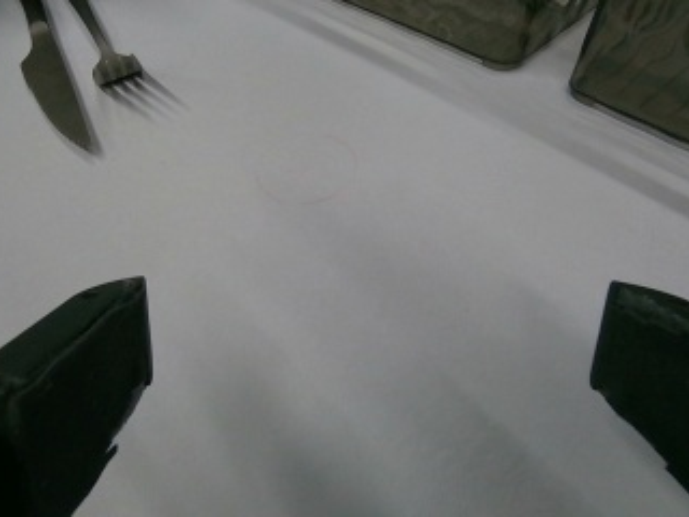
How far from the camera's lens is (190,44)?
0.244m

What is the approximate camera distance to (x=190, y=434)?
0.123 meters

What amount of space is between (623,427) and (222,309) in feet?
0.373

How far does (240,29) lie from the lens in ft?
0.817

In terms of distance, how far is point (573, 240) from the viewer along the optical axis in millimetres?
153

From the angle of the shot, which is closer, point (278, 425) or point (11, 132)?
point (278, 425)

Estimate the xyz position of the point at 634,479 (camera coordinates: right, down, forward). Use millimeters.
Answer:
(67, 51, 111)

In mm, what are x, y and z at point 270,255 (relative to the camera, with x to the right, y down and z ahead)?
(-25, -1, 157)

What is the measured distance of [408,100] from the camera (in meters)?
0.202

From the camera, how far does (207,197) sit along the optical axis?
17.6 centimetres

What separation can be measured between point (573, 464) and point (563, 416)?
1.1 centimetres

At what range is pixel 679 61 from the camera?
162mm

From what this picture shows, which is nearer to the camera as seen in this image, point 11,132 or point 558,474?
point 558,474

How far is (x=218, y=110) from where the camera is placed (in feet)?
0.681

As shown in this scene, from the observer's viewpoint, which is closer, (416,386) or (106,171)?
(416,386)

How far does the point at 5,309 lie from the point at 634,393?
0.177 metres

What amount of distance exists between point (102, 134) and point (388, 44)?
0.463 ft
